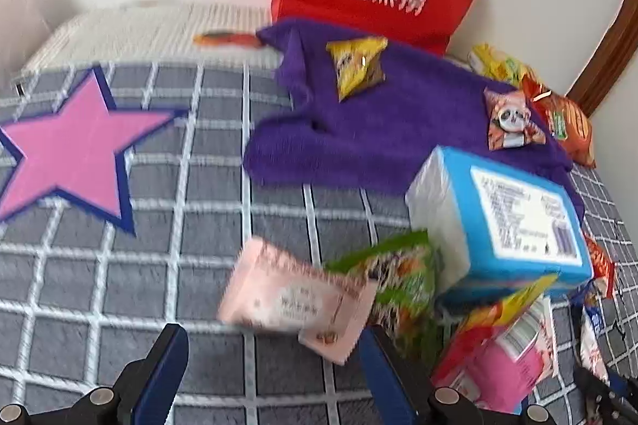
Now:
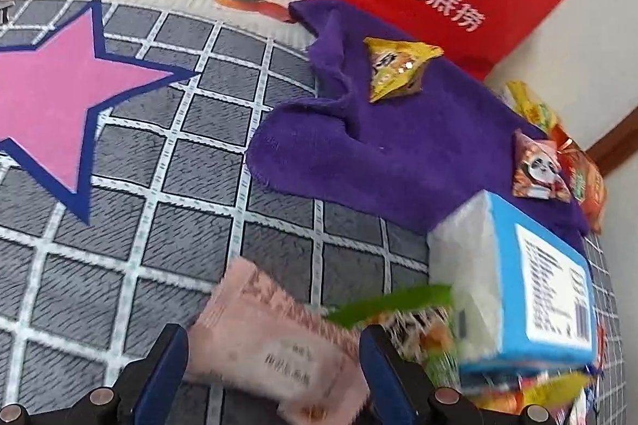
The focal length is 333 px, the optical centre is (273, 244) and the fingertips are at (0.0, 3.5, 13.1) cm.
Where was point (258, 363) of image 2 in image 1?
[276, 307]
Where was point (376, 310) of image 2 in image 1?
[364, 257]
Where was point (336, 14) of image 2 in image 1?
[294, 33]
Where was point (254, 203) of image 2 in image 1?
[256, 198]
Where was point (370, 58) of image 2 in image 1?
[333, 62]
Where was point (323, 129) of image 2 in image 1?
[297, 133]
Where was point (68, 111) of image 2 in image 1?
[99, 157]
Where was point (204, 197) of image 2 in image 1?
[217, 200]
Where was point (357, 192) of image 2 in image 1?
[338, 174]
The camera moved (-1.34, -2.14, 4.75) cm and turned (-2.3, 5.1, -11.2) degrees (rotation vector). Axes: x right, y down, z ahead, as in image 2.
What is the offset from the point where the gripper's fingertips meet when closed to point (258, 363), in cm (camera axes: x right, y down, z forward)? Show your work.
In image 1: (276, 307)
Lens distortion: small
With the camera's turn undone = (276, 307) rotated by (2.3, -5.1, 11.2) degrees = (236, 290)
Shift in y = 290 - 363 = -73 px
Pixels from centre = 290 - 244 = 46 px
Depth = (focal length · move down - pixels from centre · move ahead) / shift = (333 · (-2.14) - 46 · 4.75) / (-73) = (-712.62 - 218.5) / (-73) = -931.12 / (-73) = 12.8 cm
Right of the camera ≈ -0.6 cm
Down from the camera ≈ 4.8 cm
Offset = (right, down, depth) - fingertips = (-0.6, 4.8, 12.8) - (0.0, 3.5, 13.1) = (-0.6, 1.3, -0.3) cm
Would the fingertips close on that exact spot? maybe
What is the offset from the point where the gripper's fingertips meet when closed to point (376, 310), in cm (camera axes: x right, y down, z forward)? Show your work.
In image 1: (364, 257)
Lens distortion: small
With the camera's turn undone = (364, 257) rotated by (2.3, -5.1, 11.2) degrees = (330, 258)
Shift in y = 258 - 310 = -52 px
Pixels from centre = 258 - 244 = 14 px
Depth = (focal length · move down - pixels from centre · move ahead) / shift = (333 · (-2.14) - 14 · 4.75) / (-52) = (-712.62 - 66.5) / (-52) = -779.12 / (-52) = 15.0 cm
Right of the camera ≈ 4.9 cm
Down from the camera ≈ 3.1 cm
Offset = (right, down, depth) - fingertips = (4.9, 3.1, 15.0) - (0.0, 3.5, 13.1) = (4.9, -0.4, 1.9) cm
Would the fingertips close on that exact spot? no
